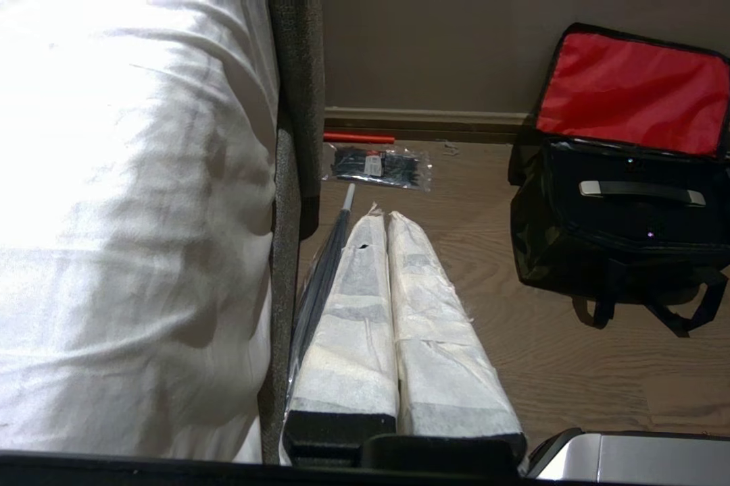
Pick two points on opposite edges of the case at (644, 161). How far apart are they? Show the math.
True span: about 47.5 cm
Endpoints: (612, 316), (669, 42)
Span in pixels = sqrt((669 - 612)^2 + (316 - 42)^2) = 280 px
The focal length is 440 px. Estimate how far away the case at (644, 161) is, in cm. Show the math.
Distance = focal length * true span / span in pixels = 440 * 47.5 / 280 = 74.6 cm
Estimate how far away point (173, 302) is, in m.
0.213
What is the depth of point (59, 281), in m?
0.170
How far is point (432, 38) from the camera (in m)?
0.756
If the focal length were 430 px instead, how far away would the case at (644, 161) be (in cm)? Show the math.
Distance = focal length * true span / span in pixels = 430 * 47.5 / 280 = 72.9 cm
